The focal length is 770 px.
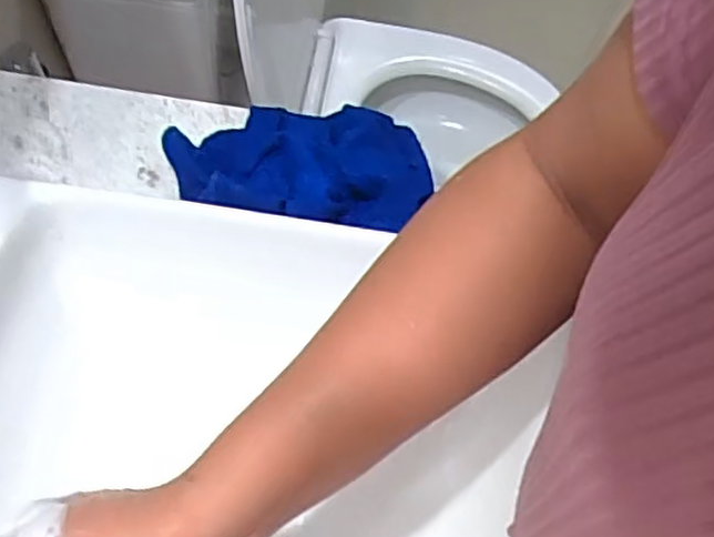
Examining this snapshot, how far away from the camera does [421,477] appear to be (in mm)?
499

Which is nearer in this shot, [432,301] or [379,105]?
[432,301]

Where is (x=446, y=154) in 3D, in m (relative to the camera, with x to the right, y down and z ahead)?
(0.148, -0.189, 1.278)

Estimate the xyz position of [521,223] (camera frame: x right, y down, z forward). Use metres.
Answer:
(0.071, -0.019, 0.332)

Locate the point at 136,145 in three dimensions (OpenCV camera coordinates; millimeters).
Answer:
(-155, -87, 544)

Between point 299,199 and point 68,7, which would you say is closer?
point 299,199

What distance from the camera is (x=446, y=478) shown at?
497mm

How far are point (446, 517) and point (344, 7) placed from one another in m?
2.182

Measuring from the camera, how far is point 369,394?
347 mm

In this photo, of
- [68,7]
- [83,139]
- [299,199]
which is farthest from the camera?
[68,7]

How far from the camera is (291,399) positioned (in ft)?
1.140

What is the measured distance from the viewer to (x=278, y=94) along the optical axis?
1.215 m

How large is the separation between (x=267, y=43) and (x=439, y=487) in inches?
33.51

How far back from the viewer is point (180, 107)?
1.846ft

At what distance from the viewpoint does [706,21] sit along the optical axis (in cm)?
22.9

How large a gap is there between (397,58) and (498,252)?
949 millimetres

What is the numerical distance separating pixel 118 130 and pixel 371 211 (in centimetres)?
20.2

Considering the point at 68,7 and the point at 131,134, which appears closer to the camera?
the point at 131,134

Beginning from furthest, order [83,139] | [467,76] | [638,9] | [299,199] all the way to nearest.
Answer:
[467,76]
[83,139]
[299,199]
[638,9]

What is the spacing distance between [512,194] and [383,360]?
0.302ft

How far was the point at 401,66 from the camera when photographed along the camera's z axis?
123.1 cm

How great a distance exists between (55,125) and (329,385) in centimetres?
32.6

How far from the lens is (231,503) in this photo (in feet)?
1.112
